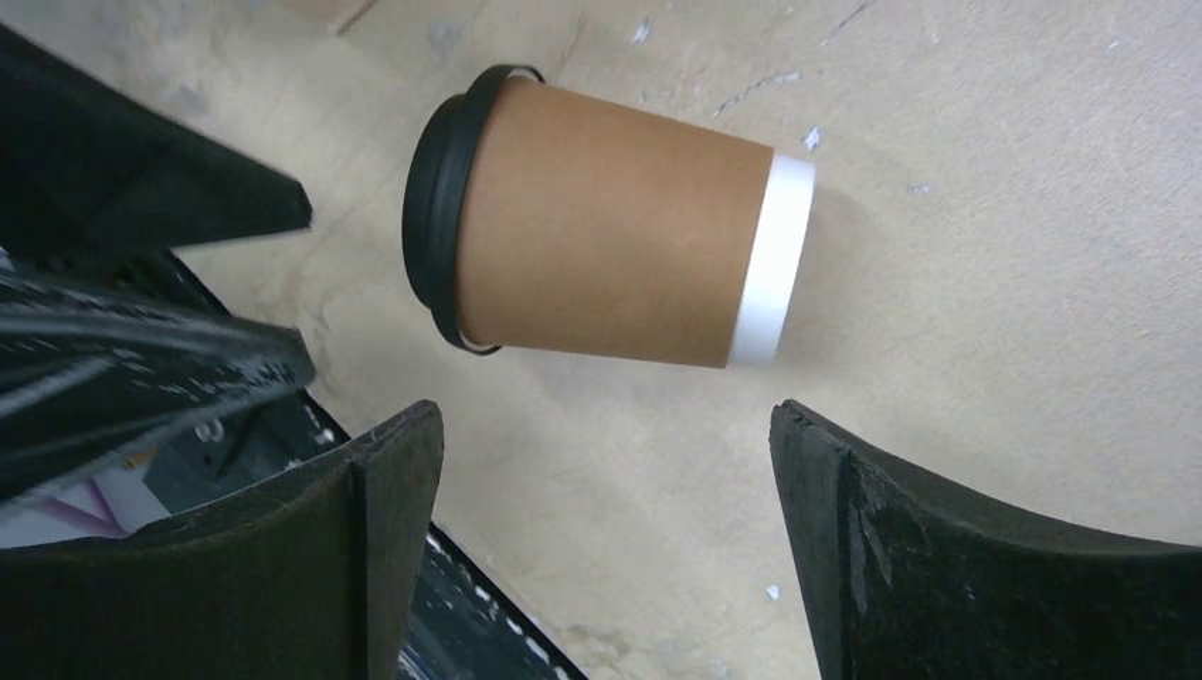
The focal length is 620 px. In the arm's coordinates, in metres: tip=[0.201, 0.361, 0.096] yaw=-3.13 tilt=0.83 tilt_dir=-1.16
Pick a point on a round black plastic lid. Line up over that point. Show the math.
Round black plastic lid: pixel (444, 156)
Where the gripper would land: (700, 358)
Gap right in the picture ~ -0.045 m
Gap up in the picture ~ 0.064 m
Picture right, in the arm's axes = (cos(yaw), sin(yaw)) = (cos(-3.13), sin(-3.13)) = (-1.000, -0.012)
Picture up, in the arm's axes = (-sin(yaw), cos(yaw)) = (0.012, -1.000)
Move = gap right * picture right + gap up * picture up = -0.045 * (-1.000, -0.012) + 0.064 * (0.012, -1.000) = (0.046, -0.063) m
Target = tip + move = (0.201, 0.361) + (0.046, -0.063) = (0.247, 0.298) m
Distance to move = sqrt(0.046**2 + (-0.063)**2) = 0.078 m
Lined up already (within 0.02 m)? 0.078 >= 0.02, so no
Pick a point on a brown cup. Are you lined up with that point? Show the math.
Brown cup: pixel (594, 247)
Where the gripper would land: (700, 358)
Gap right in the picture ~ -0.008 m
Gap up in the picture ~ 0.040 m
Picture right, in the arm's axes = (cos(yaw), sin(yaw)) = (cos(-3.13), sin(-3.13)) = (-1.000, -0.012)
Picture up, in the arm's axes = (-sin(yaw), cos(yaw)) = (0.012, -1.000)
Move = gap right * picture right + gap up * picture up = -0.008 * (-1.000, -0.012) + 0.040 * (0.012, -1.000) = (0.008, -0.040) m
Target = tip + move = (0.201, 0.361) + (0.008, -0.040) = (0.209, 0.321) m
Distance to move = sqrt(0.008**2 + (-0.040)**2) = 0.041 m
Lined up (within 0.02 m)? 0.041 >= 0.02, so no
